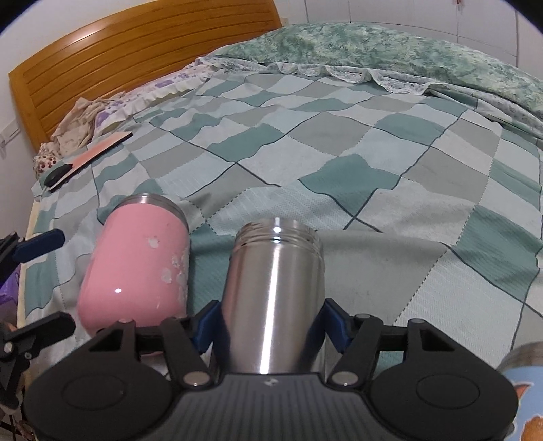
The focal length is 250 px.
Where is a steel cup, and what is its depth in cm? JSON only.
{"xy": [275, 299], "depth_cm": 10.9}
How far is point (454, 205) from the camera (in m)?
0.207
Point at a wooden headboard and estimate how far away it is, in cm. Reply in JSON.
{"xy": [135, 51], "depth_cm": 88.8}
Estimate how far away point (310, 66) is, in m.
0.678
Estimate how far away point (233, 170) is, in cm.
32.1
